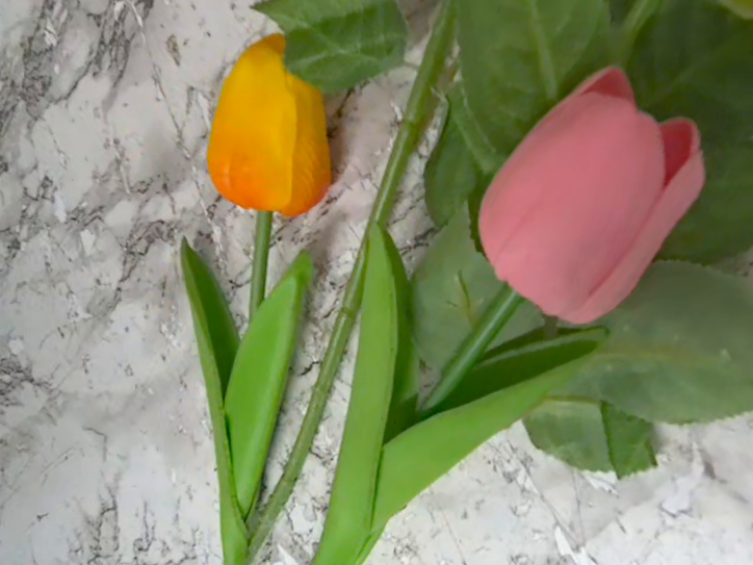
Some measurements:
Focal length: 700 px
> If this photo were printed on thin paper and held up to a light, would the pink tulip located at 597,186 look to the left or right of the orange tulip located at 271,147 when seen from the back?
left
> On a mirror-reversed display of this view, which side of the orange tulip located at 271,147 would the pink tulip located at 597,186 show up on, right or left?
left
